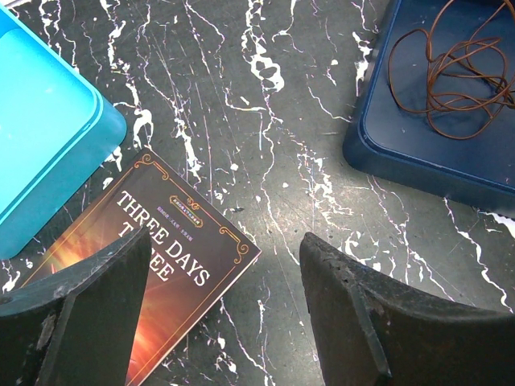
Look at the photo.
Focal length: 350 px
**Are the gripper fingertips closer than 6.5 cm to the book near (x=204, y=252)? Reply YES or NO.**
NO

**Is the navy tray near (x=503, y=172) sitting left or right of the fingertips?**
right

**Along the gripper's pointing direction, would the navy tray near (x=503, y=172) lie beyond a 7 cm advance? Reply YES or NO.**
YES

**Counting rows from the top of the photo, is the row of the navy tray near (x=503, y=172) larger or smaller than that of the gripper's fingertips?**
smaller

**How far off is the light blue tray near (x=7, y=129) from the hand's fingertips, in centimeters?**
roughly 30.8 cm

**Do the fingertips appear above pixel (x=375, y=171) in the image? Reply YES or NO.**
NO

